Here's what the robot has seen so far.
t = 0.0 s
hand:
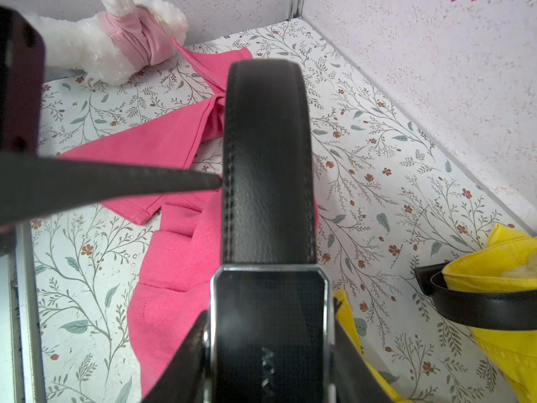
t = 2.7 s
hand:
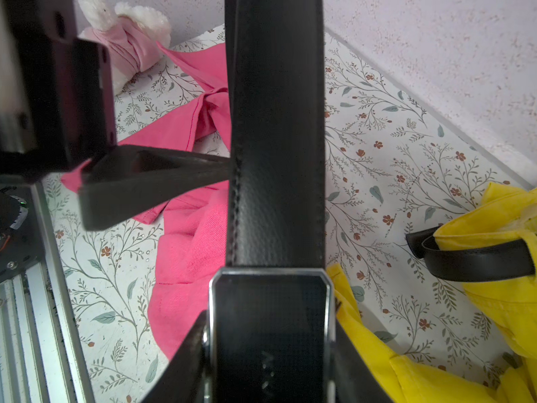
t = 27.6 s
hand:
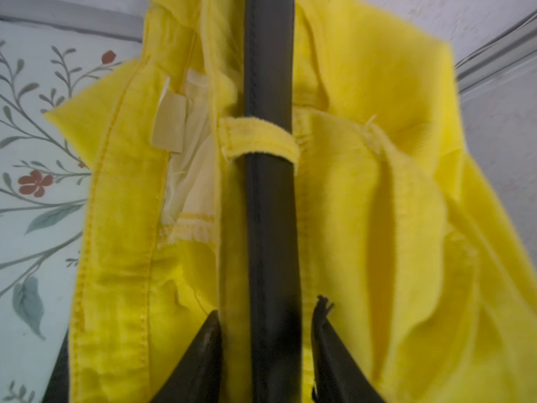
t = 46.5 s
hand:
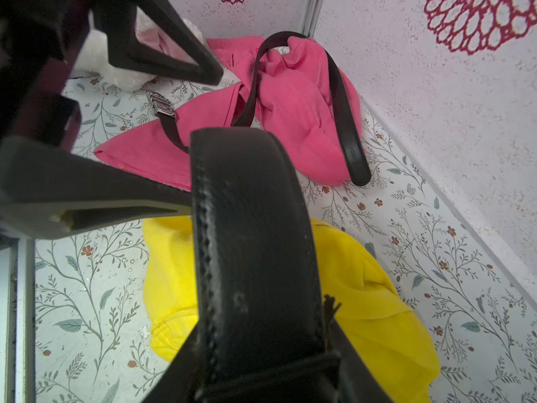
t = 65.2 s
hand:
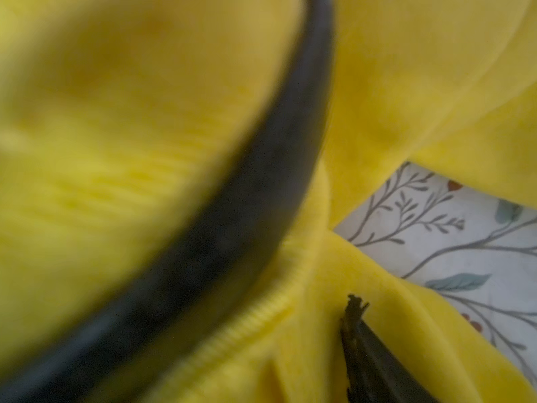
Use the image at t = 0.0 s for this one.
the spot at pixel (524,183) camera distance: 16.0 in.
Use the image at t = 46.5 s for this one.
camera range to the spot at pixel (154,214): 3.9 in.
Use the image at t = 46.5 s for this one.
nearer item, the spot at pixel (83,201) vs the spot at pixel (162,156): The spot at pixel (83,201).
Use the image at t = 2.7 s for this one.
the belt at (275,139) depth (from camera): 3.1 in.
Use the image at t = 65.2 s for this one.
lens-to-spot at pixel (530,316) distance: 4.3 in.
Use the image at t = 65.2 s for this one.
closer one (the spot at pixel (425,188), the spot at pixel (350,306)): The spot at pixel (350,306).
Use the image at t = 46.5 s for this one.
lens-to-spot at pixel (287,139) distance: 16.7 in.
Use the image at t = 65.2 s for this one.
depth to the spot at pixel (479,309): 4.4 in.
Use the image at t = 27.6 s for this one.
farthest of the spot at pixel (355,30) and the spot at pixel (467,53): The spot at pixel (467,53).
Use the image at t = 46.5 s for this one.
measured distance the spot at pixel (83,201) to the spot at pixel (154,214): 1.1 in.
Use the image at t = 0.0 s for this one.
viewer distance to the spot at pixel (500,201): 16.3 in.
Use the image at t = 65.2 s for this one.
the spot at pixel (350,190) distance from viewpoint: 4.5 in.
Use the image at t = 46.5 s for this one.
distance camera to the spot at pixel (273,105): 16.8 in.
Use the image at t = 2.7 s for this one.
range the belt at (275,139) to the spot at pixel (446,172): 18.0 in.
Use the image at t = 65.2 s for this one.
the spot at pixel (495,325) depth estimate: 4.4 in.
